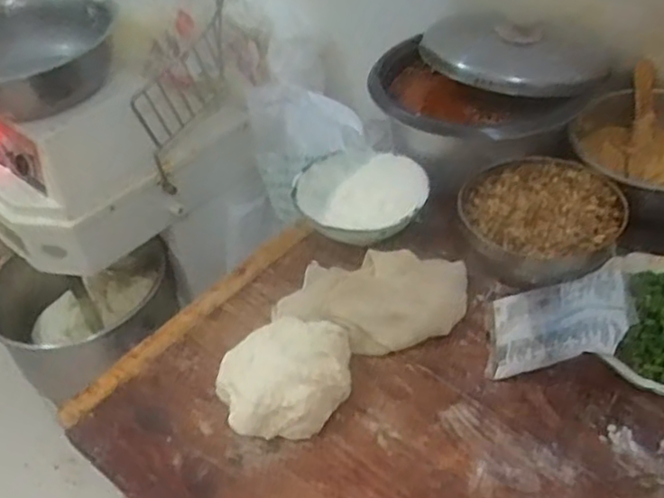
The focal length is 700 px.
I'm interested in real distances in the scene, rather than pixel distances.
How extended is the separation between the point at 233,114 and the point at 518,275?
76.8cm

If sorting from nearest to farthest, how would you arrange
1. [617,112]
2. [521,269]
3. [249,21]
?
[521,269]
[617,112]
[249,21]

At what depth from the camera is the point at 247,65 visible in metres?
1.372

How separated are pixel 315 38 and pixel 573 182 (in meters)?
0.742

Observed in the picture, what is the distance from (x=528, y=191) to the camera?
2.560 ft

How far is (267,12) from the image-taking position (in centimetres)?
133.0

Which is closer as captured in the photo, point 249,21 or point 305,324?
point 305,324

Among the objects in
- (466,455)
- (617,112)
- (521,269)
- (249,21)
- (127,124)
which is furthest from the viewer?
(249,21)

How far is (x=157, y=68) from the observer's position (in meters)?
1.233

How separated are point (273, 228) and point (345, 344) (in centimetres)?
70.2

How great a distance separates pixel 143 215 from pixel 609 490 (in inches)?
36.29

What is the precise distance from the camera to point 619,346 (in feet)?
2.201

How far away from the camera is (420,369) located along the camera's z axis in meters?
0.742

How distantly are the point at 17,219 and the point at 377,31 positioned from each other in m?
0.726

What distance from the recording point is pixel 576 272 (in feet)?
2.414

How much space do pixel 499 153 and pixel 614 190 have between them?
0.136 m

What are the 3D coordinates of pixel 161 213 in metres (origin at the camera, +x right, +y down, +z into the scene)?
(-0.317, -0.066, 1.291)

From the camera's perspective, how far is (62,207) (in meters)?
1.144

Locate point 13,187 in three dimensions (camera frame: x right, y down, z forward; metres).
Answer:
(-0.540, -0.105, 1.181)

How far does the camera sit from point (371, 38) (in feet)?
4.407

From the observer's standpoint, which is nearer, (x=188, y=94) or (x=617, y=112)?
(x=617, y=112)

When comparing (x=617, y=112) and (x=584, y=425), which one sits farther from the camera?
(x=617, y=112)

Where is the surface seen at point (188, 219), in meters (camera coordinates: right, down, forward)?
(-0.274, -0.056, 1.328)
